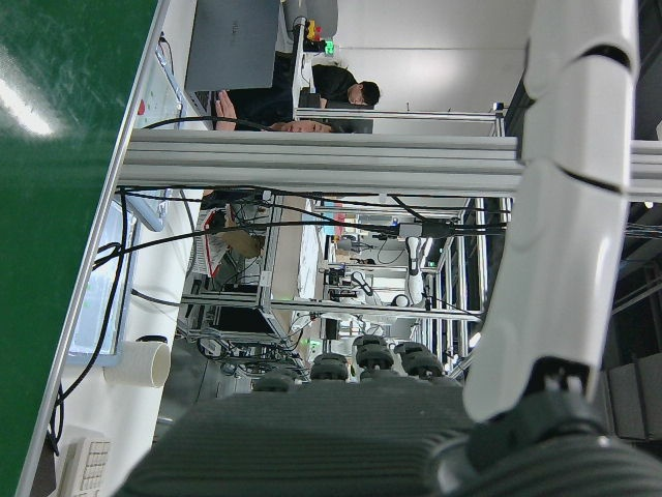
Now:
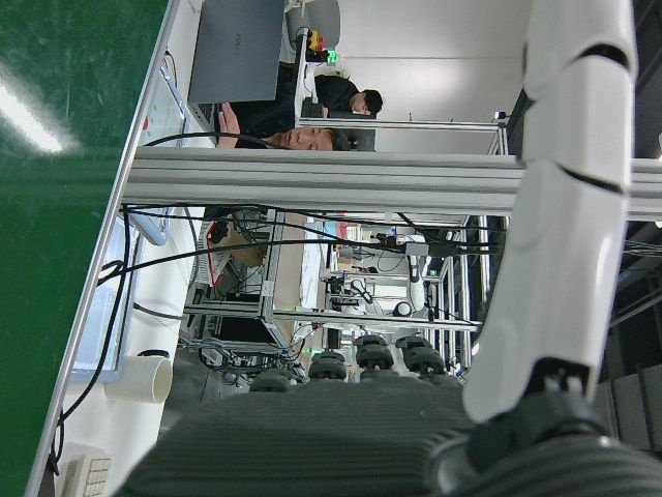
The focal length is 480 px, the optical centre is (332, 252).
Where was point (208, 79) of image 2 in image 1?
[205, 66]
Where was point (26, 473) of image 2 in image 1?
[27, 439]
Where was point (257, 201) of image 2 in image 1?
[253, 182]
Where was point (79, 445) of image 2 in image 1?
[78, 428]
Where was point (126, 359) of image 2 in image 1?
[125, 344]
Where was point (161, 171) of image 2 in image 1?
[158, 153]
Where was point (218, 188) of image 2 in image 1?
[214, 170]
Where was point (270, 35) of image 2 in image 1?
[266, 23]
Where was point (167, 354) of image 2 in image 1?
[165, 340]
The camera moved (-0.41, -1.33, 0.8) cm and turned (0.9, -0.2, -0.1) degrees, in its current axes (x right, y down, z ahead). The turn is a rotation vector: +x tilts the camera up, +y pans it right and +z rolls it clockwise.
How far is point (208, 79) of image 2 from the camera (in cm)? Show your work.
In image 1: (205, 66)
Lens distortion: small
Corrected for the turn = (205, 66) rotated by (-0.9, 0.2, 0.1) degrees = (208, 75)
Parallax in y = 75 − 79 = -4 px, too small to triangulate
Depth ≈ 119.9 cm
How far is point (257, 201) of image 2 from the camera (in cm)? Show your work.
In image 1: (253, 182)
Lens distortion: small
Corrected for the turn = (253, 182) rotated by (-0.9, 0.2, 0.1) degrees = (255, 190)
Parallax in y = 190 − 201 = -11 px
Pixels from centre = 190 − 252 = -62 px
Depth = (focal length × move down − pixels from centre × move ahead) / parallax = (480 × (-1.33) − (-62) × 0.8) / (-11) = (-638.4 − (-49.6)) / (-11) = -588.8 / (-11) = 53.5 cm
